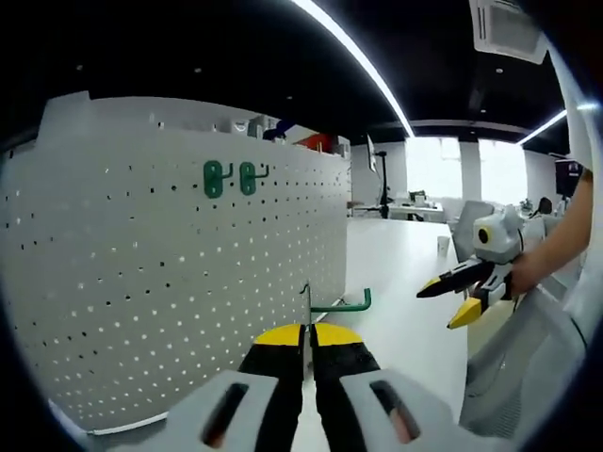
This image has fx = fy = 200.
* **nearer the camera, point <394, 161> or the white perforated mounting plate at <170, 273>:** the white perforated mounting plate at <170, 273>
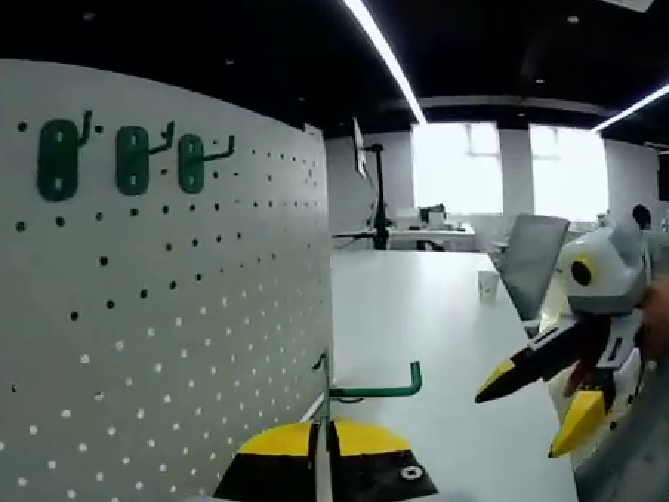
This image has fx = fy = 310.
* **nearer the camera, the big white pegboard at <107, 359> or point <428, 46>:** the big white pegboard at <107, 359>
